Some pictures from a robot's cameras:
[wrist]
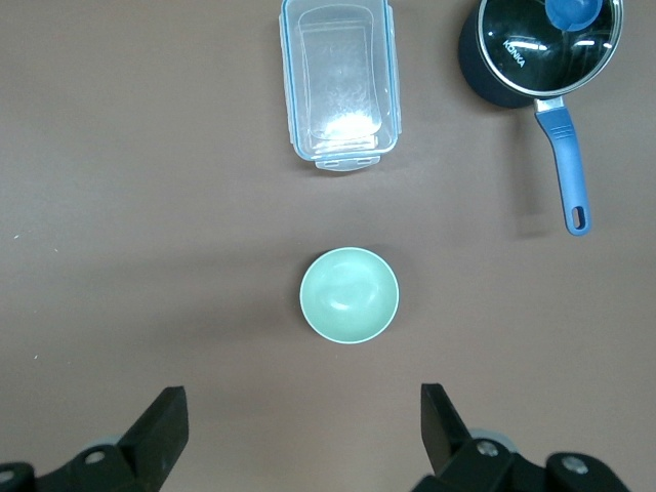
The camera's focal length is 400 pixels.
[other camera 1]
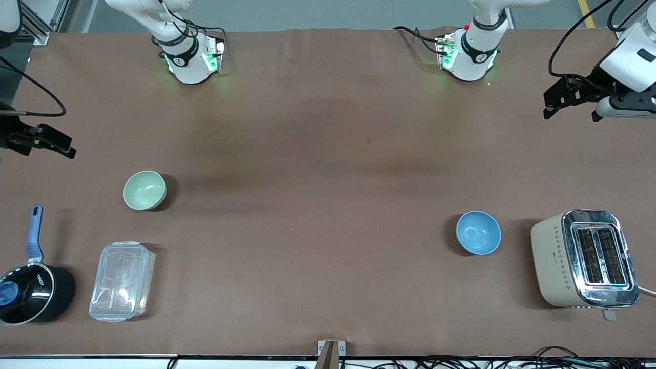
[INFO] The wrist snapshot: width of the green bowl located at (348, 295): 5.4 inches
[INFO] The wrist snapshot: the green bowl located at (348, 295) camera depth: 22.9 inches
